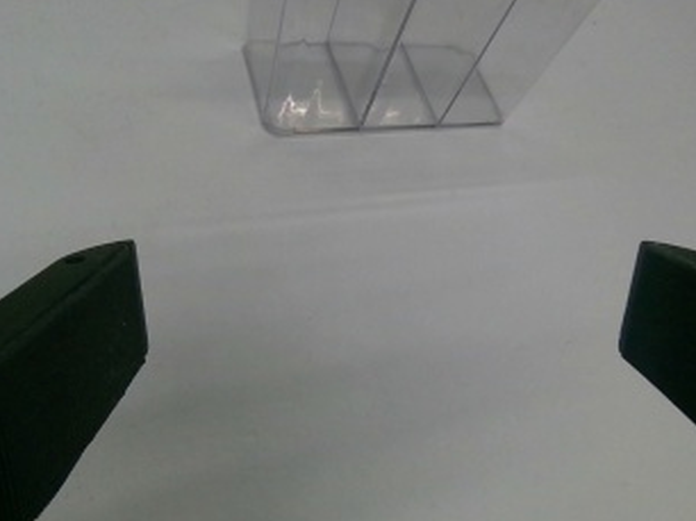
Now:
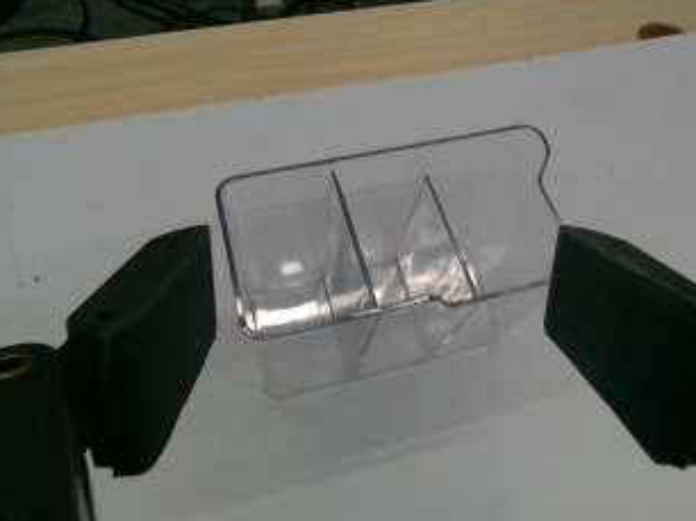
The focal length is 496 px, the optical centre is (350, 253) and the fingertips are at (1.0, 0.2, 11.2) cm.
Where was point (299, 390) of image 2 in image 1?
[300, 129]
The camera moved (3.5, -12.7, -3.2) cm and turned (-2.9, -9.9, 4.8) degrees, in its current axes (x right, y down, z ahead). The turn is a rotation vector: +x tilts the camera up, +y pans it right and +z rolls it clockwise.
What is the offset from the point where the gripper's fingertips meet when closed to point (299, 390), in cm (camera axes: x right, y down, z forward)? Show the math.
Match in image 1: (300, 129)
Lens distortion: small
With the camera's turn undone = (300, 129) rotated by (2.9, 9.9, -4.8) degrees = (374, 104)
Disparity in y = 104 - 390 = -286 px
Pixels from centre = 104 - 253 = -149 px
Depth = (focal length * move down - pixels from centre * move ahead) / disparity = (496 * (-12.7) - (-149) * (-3.2)) / (-286) = (-6299.2 - 476.8) / (-286) = -6776 / (-286) = 23.7 cm
Right of the camera = (x - centre x) * depth / focal length = (299 - 350) * 23.7 / 496 = -2.4 cm
Down from the camera = (y - centre y) * depth / focal length = (390 - 253) * 23.7 / 496 = 6.5 cm
From the fingertips = (right, down, depth) - fingertips = (-2.4, 6.5, 23.7) - (1.0, 0.2, 11.2) = (-3.4, 6.3, 12.5) cm
Between the fingers? no
